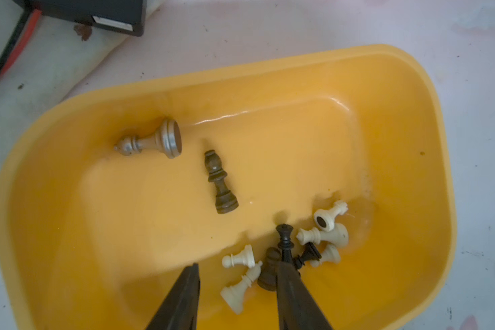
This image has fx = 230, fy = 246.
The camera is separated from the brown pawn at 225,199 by 164 millimetres.
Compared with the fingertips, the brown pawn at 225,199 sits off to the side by 9 millimetres left.
